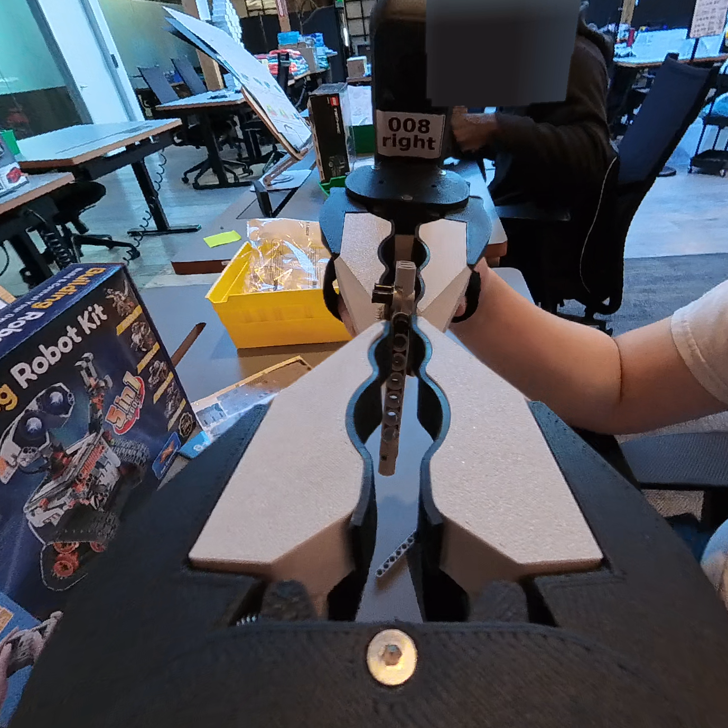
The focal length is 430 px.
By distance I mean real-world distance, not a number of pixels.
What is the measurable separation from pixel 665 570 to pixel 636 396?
1.227ft

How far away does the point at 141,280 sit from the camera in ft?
9.124

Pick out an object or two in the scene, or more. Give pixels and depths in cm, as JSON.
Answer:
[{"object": "loose beam", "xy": [397, 554], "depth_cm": 39.3}, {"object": "robot vehicle", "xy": [35, 403], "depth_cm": 35.4}, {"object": "lighter grey beam", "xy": [406, 288], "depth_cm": 15.1}]

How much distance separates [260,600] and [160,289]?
980 millimetres

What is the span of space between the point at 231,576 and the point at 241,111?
17.074 feet

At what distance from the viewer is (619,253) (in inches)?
45.15

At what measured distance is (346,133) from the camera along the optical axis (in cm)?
114.4

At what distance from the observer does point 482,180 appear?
3.971 feet

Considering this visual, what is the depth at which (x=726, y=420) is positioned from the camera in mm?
1224

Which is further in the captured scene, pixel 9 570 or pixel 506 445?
pixel 9 570

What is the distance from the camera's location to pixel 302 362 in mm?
657

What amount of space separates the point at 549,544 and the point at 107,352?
0.448 meters

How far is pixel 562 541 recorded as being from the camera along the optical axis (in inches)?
2.53

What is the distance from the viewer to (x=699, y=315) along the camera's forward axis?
1.113ft

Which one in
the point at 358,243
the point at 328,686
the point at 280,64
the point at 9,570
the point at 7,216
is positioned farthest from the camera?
the point at 280,64

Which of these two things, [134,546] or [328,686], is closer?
[328,686]

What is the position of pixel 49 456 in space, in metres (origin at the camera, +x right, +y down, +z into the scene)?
(-0.246, 0.072, 0.366)

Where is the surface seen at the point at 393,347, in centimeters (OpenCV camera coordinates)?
(1.1, -0.6, 14.1)
